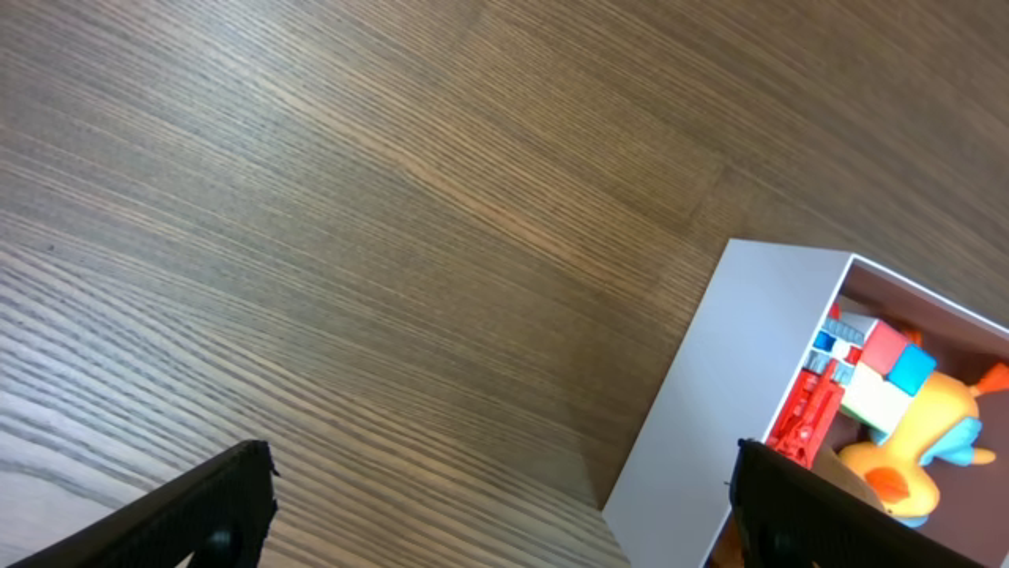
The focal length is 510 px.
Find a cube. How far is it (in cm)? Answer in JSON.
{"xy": [908, 376], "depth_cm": 28.1}
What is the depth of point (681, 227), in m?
0.301
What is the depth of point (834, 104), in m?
0.306
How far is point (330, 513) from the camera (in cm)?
29.3
